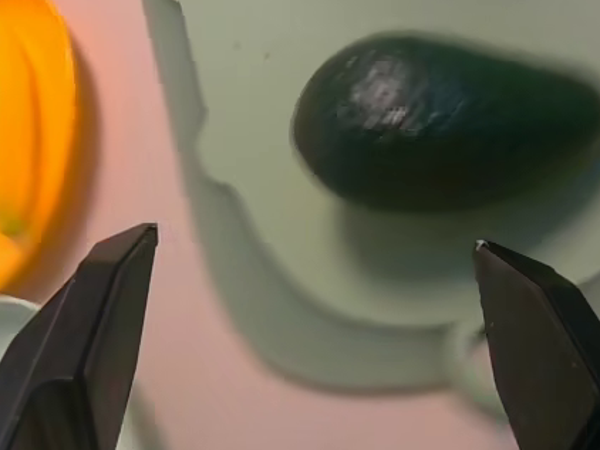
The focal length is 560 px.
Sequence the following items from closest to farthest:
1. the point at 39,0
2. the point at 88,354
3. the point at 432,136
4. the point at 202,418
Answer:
the point at 88,354, the point at 432,136, the point at 202,418, the point at 39,0

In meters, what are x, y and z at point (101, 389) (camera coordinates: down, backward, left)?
(0.025, -0.084, 0.031)

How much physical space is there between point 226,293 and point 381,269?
0.217 ft

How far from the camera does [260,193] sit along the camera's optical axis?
8.59 inches

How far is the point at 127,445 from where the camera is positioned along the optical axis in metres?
0.232

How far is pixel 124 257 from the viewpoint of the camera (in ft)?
0.332

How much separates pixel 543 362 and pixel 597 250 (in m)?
0.079

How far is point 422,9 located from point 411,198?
0.264ft

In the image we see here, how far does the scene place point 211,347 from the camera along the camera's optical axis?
0.731ft

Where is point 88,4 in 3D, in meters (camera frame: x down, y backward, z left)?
(-0.116, -0.287, 0.111)

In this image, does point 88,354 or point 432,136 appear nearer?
point 88,354

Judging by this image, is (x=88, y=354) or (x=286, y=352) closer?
(x=88, y=354)

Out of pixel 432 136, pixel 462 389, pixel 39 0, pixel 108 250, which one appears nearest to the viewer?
pixel 108 250

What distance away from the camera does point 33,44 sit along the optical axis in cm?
29.9

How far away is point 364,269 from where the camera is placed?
19.3cm

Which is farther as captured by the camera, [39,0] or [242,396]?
[39,0]

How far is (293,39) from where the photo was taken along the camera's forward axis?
0.719 ft

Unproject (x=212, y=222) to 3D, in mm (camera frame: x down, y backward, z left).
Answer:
(-1, -229, 36)

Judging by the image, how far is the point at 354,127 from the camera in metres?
0.141

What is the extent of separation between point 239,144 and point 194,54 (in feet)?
0.170

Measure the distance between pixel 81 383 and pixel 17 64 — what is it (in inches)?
10.52

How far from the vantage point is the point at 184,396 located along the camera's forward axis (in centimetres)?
22.7

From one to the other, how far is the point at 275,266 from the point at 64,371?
0.138 metres
